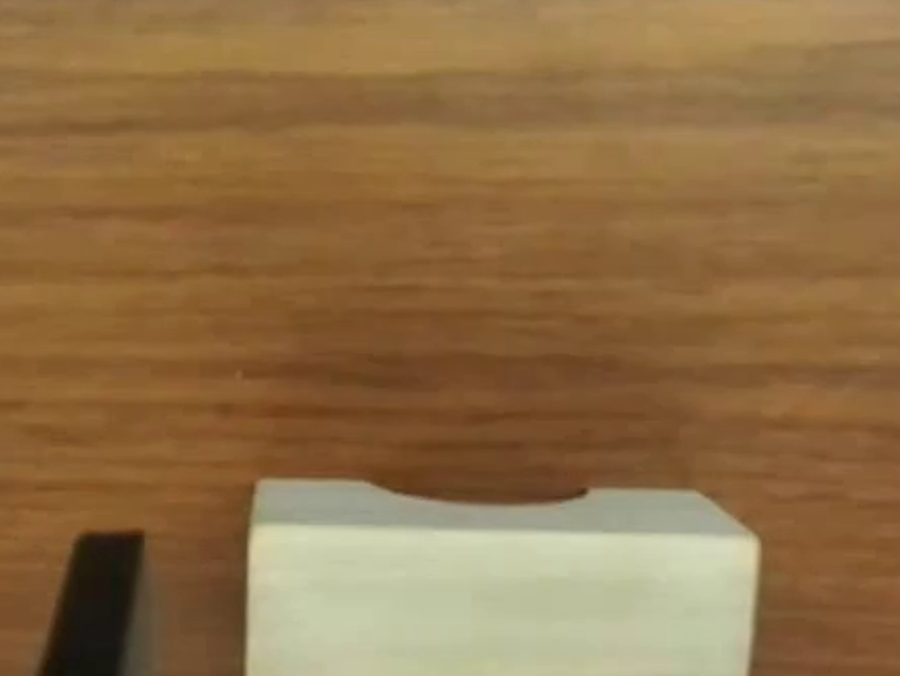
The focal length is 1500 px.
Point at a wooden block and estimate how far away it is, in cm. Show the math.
Pixel: (503, 646)
Opposite edges: (245, 617), (753, 634)
Size in pixels = √((753 - 245)² + (634 - 617)²) = 508 px
Actual size ≈ 5.9 cm
Depth = focal length · actual size / size in pixels = 1500 · 5.9 / 508 = 17.4 cm
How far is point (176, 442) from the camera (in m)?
0.211
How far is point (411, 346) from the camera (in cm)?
20.8
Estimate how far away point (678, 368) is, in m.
0.207
